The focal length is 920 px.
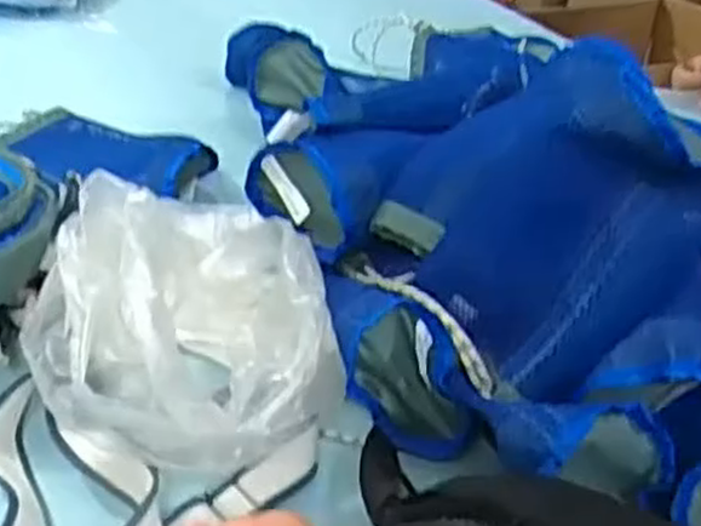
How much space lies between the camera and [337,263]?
0.65 m

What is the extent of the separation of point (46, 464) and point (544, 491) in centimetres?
28.4

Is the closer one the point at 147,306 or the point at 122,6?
the point at 147,306

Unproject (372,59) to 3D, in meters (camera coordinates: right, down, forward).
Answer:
(0.027, -0.255, 1.159)

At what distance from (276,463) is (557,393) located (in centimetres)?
16.9

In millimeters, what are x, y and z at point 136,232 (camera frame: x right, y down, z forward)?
(-120, -17, 514)

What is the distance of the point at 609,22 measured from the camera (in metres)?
1.87

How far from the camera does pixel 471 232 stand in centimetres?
58.3

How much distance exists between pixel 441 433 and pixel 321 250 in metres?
0.16

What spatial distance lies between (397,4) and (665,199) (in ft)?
2.95

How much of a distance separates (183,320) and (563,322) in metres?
0.24

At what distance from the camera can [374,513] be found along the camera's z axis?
1.671ft

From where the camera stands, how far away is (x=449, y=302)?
58.5 cm

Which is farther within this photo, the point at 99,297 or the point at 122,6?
the point at 122,6

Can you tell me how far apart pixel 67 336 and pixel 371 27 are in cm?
76.8

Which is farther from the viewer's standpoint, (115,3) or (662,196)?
(115,3)

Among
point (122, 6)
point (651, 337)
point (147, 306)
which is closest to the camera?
point (147, 306)

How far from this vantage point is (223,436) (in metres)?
0.47

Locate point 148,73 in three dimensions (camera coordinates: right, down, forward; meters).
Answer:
(-0.229, -0.214, 1.034)

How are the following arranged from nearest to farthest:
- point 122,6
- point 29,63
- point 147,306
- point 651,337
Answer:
point 147,306
point 651,337
point 29,63
point 122,6

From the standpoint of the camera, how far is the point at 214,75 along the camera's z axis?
3.480ft

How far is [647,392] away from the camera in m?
0.53

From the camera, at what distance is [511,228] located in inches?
22.30
